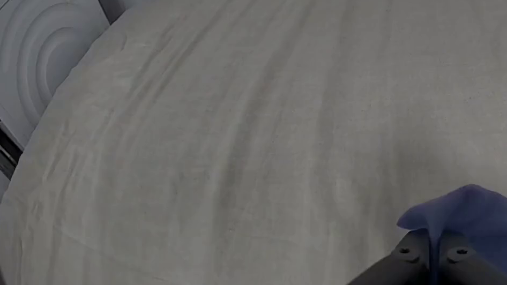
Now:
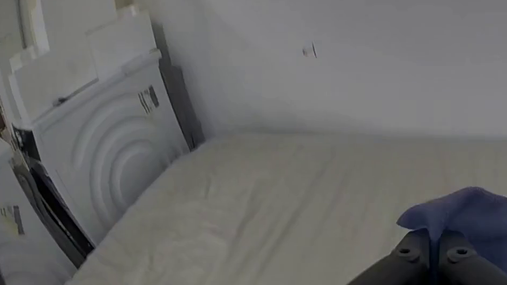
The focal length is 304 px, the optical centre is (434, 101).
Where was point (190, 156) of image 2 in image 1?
[109, 32]
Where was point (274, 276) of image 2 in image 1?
[170, 86]
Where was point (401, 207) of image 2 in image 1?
[312, 2]
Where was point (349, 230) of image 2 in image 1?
[253, 28]
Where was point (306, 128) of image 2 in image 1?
out of view
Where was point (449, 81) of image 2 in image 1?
out of view
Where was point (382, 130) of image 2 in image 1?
out of view
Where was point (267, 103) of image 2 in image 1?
out of view
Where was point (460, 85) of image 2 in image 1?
out of view
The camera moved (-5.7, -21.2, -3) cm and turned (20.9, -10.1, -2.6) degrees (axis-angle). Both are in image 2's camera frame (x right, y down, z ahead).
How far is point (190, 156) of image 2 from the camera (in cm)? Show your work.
Match in image 1: (109, 32)
Lens distortion: too large to triangulate
Depth ≈ 77.7 cm
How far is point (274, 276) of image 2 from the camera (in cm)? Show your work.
Match in image 1: (170, 86)
Lens distortion: too large to triangulate
Depth ≈ 43.6 cm
